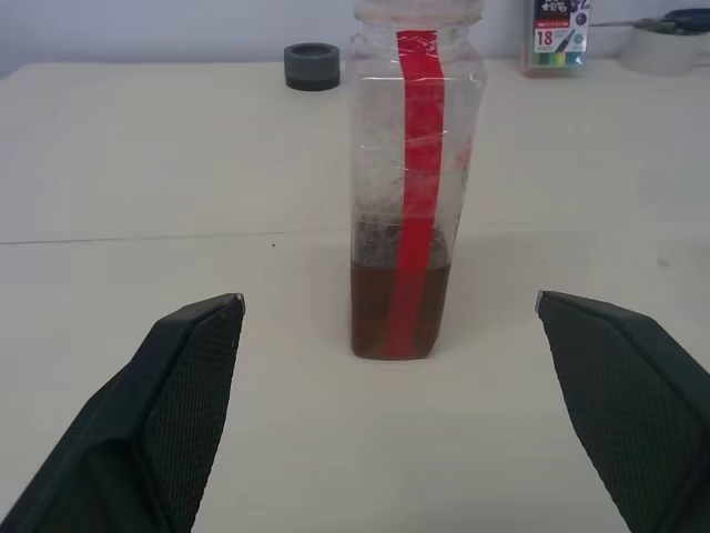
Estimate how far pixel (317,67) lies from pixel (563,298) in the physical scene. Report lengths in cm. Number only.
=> 43.5
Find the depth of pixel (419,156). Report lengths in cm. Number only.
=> 14.4
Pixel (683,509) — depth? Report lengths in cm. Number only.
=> 6.0
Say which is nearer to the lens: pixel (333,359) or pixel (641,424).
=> pixel (641,424)
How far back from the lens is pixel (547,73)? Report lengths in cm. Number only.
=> 52.7
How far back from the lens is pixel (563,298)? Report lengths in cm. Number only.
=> 9.2
